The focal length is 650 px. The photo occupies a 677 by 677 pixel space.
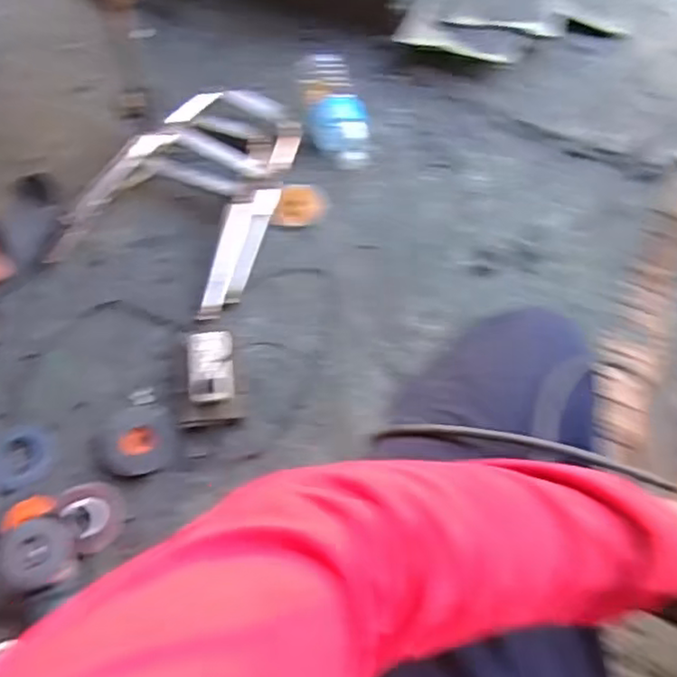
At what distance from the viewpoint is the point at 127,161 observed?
108.4 cm

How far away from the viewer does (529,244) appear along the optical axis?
108.3cm

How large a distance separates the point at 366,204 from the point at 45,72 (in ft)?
2.356

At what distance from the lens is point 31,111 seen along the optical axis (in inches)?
49.53

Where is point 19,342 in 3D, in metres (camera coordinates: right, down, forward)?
(-0.521, 0.006, 1.043)

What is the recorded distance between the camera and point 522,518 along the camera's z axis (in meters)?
0.327

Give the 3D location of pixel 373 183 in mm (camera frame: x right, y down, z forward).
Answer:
(60, -265, 1109)

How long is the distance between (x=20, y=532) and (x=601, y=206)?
1.011 m

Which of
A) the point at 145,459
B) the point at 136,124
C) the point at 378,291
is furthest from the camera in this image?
the point at 136,124

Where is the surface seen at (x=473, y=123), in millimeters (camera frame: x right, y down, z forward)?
(251, -402, 1216)

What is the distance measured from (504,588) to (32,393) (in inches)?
35.19

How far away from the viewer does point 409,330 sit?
3.421ft

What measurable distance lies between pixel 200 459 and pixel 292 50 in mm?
949

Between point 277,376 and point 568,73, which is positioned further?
point 568,73

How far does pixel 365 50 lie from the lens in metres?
1.285

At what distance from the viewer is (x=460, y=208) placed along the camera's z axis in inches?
43.50

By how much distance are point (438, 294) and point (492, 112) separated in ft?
1.365

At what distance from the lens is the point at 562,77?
122.9cm

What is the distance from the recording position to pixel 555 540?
0.330m

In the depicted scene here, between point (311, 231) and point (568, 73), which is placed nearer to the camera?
point (311, 231)

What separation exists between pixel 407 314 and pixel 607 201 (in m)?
0.398

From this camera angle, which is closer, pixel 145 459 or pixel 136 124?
pixel 145 459

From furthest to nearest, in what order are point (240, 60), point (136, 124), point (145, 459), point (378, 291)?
1. point (240, 60)
2. point (136, 124)
3. point (378, 291)
4. point (145, 459)
